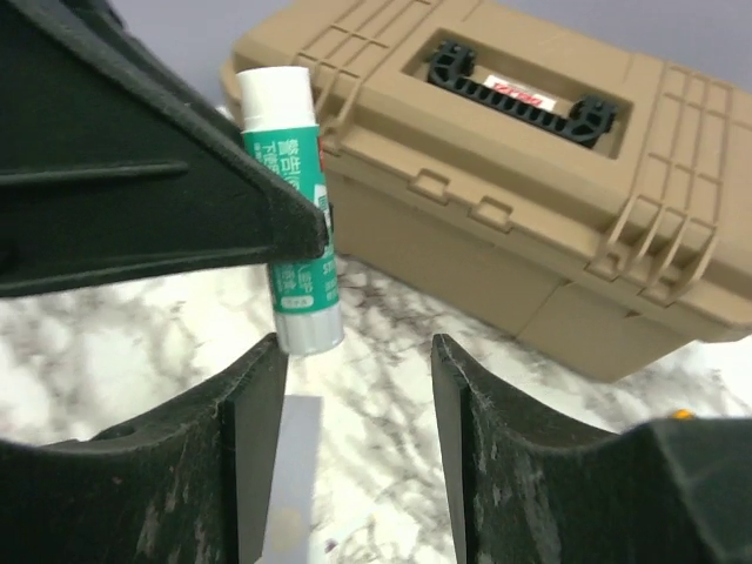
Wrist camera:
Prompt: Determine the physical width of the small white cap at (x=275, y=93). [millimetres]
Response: 17 millimetres

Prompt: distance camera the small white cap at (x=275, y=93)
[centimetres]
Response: 10.8 centimetres

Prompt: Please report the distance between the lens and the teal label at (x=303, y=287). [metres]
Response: 0.121 metres

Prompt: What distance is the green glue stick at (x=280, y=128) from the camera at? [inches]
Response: 4.3 inches

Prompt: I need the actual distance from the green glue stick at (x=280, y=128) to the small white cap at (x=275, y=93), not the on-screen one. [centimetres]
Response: 0.8 centimetres

